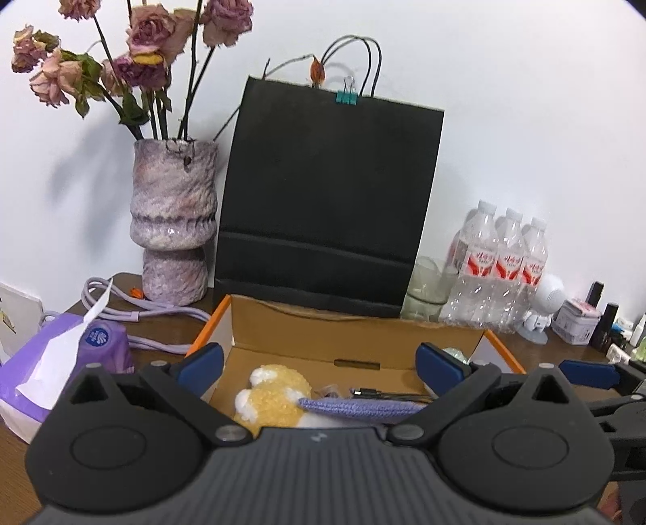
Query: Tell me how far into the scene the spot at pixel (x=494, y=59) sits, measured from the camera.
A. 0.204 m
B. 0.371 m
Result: B
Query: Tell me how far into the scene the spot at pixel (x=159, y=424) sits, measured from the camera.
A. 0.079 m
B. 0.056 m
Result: B
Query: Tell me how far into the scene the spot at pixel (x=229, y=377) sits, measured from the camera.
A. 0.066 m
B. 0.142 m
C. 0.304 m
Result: C
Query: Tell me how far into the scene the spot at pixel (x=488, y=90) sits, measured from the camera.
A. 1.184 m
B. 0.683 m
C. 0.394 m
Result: C
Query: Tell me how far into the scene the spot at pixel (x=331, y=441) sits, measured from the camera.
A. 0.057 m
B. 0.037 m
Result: A
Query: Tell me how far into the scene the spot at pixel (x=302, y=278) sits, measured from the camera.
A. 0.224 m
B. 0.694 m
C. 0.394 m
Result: C
